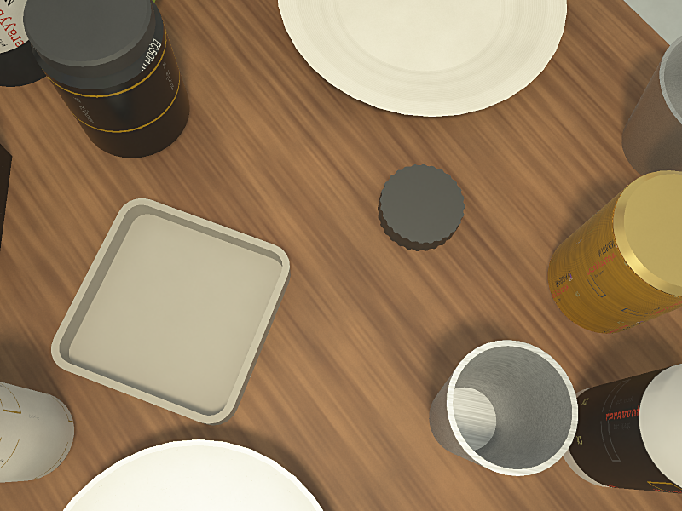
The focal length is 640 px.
Relative to the camera, the tray seen at (x=174, y=311) sits at a depth of 0.431 m.
Measured from the camera, the cup seen at (x=506, y=409) is 0.401 m away.
In this image, the depth of the can seen at (x=624, y=258) is roughly 0.347 m.
The cap seen at (x=420, y=207) has a depth from the camera of 0.447 m.
Looking through the camera, the surface at (x=524, y=338) is about 0.439 m away.
Measured from the camera, the surface at (x=21, y=484) is 0.397 m away.
In the real scene, the cup seen at (x=506, y=409) and the tray seen at (x=174, y=311) are separated by 0.224 m, point to point.
